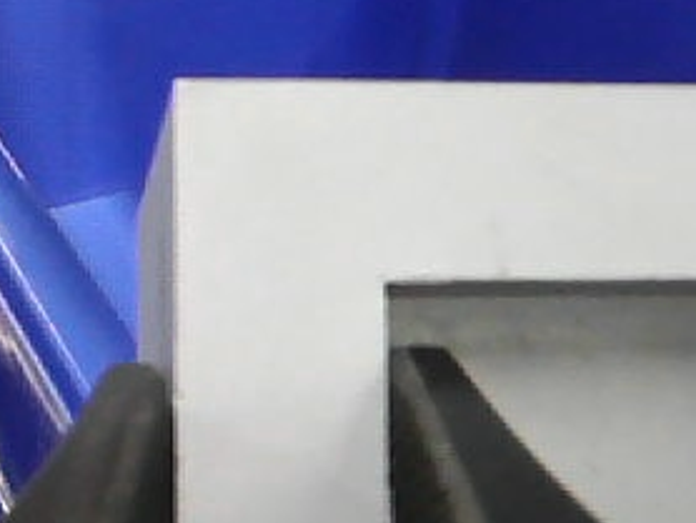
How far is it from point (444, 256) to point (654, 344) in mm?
30

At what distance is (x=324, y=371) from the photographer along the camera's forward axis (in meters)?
0.111

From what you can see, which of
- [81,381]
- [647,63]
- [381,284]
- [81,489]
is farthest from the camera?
[647,63]

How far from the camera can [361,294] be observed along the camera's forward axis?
11.3 centimetres

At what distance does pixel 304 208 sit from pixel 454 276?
0.016 metres

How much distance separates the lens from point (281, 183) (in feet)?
0.368

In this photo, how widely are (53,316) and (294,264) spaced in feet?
0.575

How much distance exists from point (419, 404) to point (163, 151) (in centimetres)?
3.4

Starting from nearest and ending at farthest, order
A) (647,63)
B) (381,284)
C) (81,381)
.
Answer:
1. (381,284)
2. (81,381)
3. (647,63)

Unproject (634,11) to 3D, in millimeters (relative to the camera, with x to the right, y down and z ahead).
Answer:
(126, -111, 547)

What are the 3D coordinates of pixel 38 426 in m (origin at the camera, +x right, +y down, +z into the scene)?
(-0.095, 0.050, 0.379)

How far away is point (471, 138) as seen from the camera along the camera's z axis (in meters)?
0.119

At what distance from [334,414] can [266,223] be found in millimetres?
18

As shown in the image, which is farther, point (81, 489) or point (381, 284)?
point (381, 284)

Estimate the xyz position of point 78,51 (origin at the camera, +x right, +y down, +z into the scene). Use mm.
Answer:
(-120, -93, 537)

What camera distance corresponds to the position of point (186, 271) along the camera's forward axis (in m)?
0.109

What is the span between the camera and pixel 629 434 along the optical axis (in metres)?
0.131

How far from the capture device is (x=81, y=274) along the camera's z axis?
0.290m

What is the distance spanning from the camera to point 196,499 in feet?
0.350

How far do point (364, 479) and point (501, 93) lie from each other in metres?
0.039

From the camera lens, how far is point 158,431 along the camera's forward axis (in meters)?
0.106

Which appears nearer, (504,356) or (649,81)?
(504,356)
